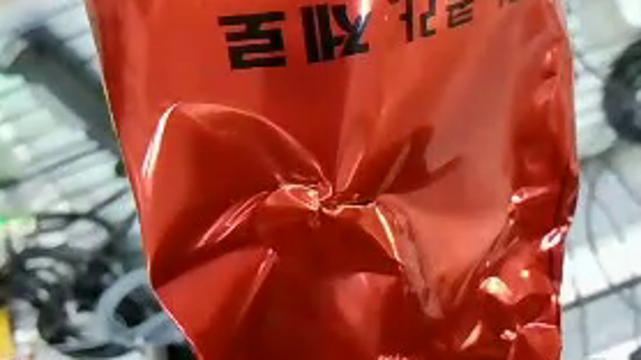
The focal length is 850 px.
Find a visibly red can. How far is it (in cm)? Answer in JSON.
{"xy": [333, 38], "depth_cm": 8.5}
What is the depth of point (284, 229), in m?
0.091
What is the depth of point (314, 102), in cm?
8.7
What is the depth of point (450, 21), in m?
0.088
